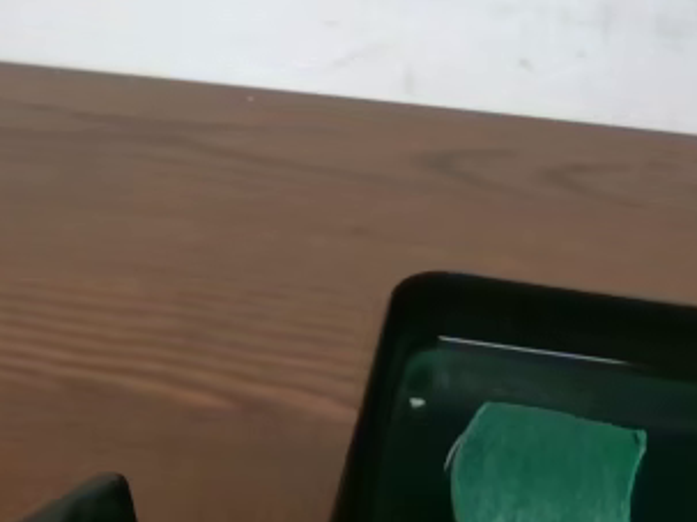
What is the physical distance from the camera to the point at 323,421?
324 millimetres

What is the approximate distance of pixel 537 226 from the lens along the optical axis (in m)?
0.461

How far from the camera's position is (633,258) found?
1.421 ft

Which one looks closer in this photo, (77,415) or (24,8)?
(77,415)

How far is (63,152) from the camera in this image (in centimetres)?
52.8

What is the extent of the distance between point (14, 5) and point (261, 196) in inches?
12.08

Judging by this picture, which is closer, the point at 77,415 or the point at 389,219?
the point at 77,415

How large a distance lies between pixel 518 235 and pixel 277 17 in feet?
0.910

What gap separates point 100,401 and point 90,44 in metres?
0.400

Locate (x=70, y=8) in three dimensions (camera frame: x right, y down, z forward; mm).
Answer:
(-221, -203, 623)

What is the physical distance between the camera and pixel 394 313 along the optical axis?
0.335m

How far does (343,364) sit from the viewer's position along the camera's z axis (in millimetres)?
354

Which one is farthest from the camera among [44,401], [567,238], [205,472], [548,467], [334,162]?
[334,162]

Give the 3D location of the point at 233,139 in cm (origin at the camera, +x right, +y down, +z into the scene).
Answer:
(-8.1, -8.8, 55.3)

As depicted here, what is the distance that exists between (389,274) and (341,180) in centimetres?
11.1

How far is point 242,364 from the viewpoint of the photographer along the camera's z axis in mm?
354

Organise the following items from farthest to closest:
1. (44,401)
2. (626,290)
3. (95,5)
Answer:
(95,5) > (626,290) > (44,401)

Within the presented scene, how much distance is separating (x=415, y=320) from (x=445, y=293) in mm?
19

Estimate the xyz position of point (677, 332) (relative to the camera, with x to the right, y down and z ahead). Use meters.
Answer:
(0.151, 0.033, 0.328)

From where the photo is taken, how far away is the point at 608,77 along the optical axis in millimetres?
571

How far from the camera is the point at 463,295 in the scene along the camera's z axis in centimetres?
34.4

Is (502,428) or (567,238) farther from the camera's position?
(567,238)

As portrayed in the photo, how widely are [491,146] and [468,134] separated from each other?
23 millimetres
